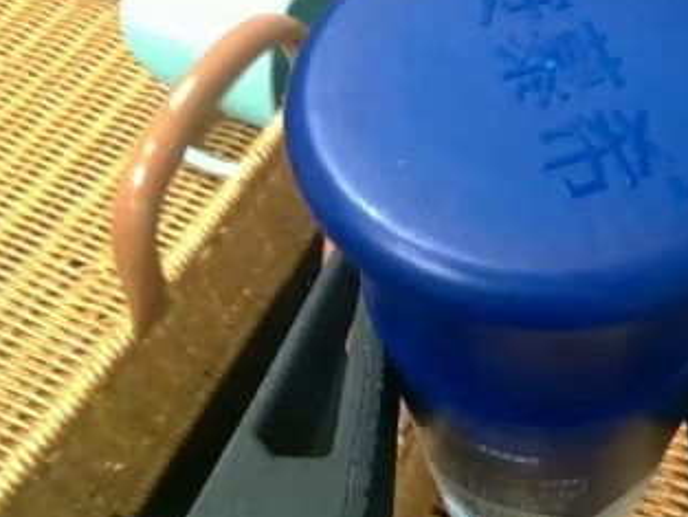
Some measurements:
Prompt: How much farther into the scene does the spot at 238,287 lie than the spot at 372,152?
1: 0.162m 2: 0.325m 3: 0.230m
Response: 3: 0.230m

Prompt: checking depth order, the spot at 9,485 or the spot at 363,100 nearer the camera?
1: the spot at 363,100 2: the spot at 9,485
Response: 1: the spot at 363,100

Prompt: what depth is the spot at 100,449 at
1: 0.249m 2: 0.871m 3: 0.466m 4: 0.133m
Response: 1: 0.249m

